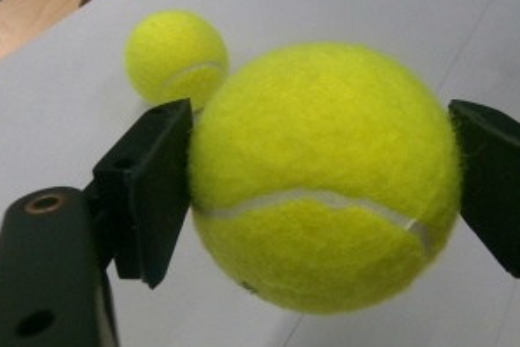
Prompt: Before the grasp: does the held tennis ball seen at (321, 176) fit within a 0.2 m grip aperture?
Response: yes

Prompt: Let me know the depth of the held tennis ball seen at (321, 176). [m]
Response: Around 0.081 m.

